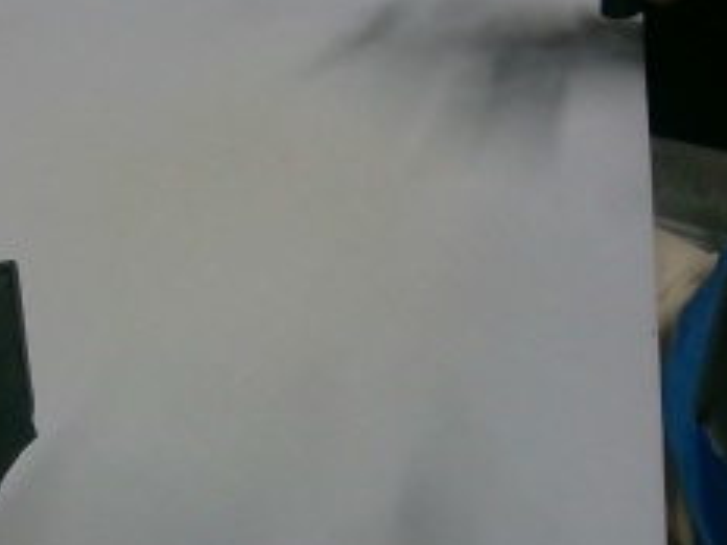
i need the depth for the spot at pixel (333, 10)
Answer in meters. About 0.434 m
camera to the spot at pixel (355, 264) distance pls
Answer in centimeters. About 25.5 cm
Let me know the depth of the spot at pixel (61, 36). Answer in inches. About 14.5 in
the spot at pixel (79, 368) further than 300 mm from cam No
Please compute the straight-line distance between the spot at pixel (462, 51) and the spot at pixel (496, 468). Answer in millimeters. About 279 mm
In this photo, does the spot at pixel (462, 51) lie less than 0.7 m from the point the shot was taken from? Yes
